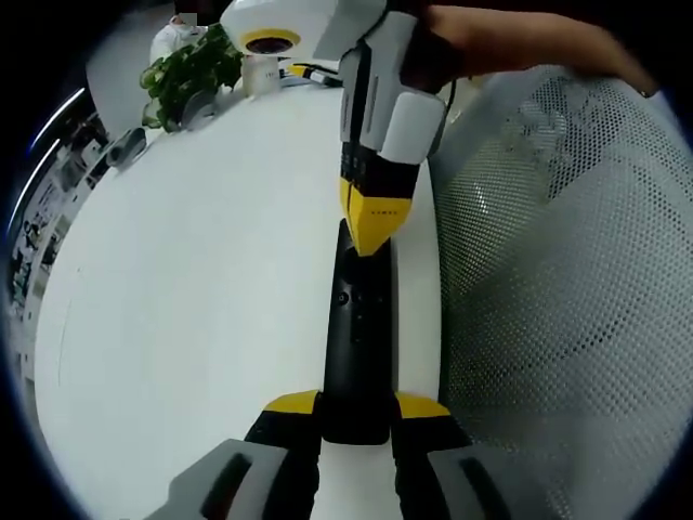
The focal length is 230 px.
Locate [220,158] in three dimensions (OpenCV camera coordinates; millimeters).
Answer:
(-195, -168, 247)

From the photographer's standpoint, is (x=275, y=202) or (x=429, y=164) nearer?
(x=275, y=202)

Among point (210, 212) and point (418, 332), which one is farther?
point (210, 212)

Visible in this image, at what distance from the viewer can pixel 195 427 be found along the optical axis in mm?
104

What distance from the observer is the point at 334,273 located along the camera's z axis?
15.1cm

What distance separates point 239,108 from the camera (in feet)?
1.18

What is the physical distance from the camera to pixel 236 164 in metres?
0.23

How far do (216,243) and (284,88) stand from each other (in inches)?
20.08

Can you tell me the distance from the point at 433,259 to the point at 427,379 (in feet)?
0.28

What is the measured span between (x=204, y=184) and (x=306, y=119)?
0.18 meters

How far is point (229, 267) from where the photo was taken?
163 mm

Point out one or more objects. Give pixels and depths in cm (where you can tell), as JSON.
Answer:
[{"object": "remote", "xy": [357, 346], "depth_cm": 12.5}, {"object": "white table", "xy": [195, 324], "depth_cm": 14.0}, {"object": "leafy plant", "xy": [190, 70]}, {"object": "white cup", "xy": [260, 74]}, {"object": "white mesh chair", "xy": [564, 281]}]

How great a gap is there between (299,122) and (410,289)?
0.988ft

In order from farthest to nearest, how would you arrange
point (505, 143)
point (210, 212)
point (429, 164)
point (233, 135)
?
1. point (233, 135)
2. point (429, 164)
3. point (210, 212)
4. point (505, 143)

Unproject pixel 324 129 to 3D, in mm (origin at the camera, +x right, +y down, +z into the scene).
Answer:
(-47, -203, 264)

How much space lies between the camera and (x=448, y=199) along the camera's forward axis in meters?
0.18

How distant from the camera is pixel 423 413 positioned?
78 millimetres

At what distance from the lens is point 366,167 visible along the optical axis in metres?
0.09
